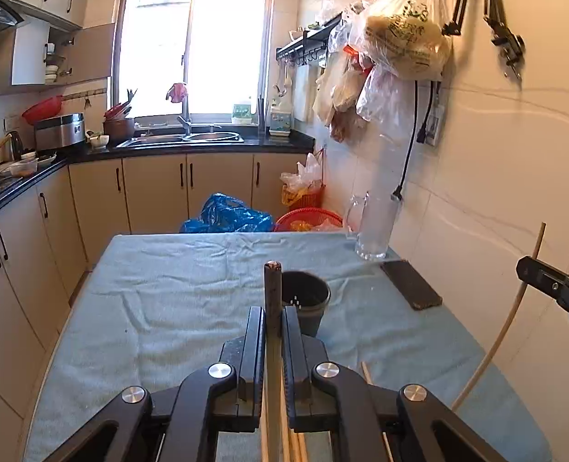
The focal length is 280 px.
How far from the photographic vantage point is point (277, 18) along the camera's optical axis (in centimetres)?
163.6

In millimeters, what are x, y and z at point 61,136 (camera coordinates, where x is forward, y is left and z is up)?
(1121, 1219, 542)

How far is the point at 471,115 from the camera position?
1.757 feet

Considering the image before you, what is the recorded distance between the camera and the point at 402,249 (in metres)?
0.855

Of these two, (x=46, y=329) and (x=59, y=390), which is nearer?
(x=59, y=390)

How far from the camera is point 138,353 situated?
334 millimetres

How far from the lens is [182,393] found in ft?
0.200

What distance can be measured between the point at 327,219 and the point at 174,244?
69.3 centimetres

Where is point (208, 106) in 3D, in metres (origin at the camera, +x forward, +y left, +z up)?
(1.908, 0.555, 0.934)

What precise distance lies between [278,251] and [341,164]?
2.525 ft

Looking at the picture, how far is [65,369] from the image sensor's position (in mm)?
270

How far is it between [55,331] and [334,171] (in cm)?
164.4

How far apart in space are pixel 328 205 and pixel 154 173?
954mm

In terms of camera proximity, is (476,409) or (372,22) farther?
(372,22)

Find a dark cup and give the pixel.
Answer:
[308,299]

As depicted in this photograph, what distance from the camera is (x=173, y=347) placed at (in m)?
0.359

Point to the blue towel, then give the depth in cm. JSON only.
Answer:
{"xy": [166, 285], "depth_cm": 48.5}

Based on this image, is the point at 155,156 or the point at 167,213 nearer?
the point at 155,156

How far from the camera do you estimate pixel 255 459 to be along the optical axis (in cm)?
22.9
